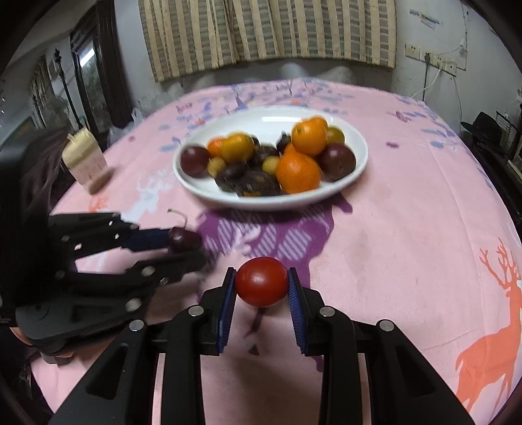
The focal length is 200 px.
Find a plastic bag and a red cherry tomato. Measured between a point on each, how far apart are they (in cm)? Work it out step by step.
Plastic bag: pixel (116, 133), depth ≈ 94.8 cm
Red cherry tomato: pixel (261, 279), depth ≈ 10.3 cm
Gap across the image ≈ 111.4 cm
Depth gap = 94.8 - 10.3 = 84.5 cm
Distance = sqrt(gap across the image^2 + depth gap^2) = sqrt(111.4^2 + 84.5^2) = 139.8 cm
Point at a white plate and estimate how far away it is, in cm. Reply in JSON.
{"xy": [265, 123], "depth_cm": 32.3}
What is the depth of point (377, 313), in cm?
12.2
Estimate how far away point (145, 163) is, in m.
0.319
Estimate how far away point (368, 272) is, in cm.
14.5
